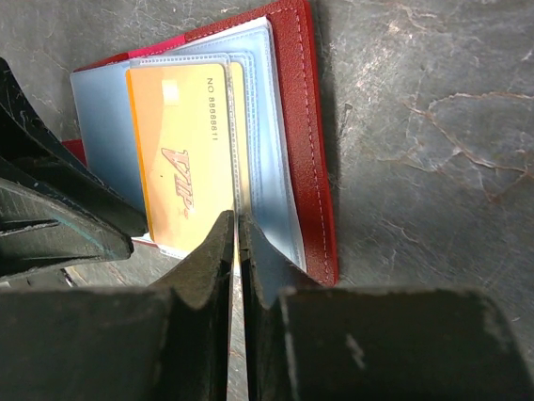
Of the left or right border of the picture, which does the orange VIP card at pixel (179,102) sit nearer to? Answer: left
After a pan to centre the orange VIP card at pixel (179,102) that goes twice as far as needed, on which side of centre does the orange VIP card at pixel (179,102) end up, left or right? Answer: right
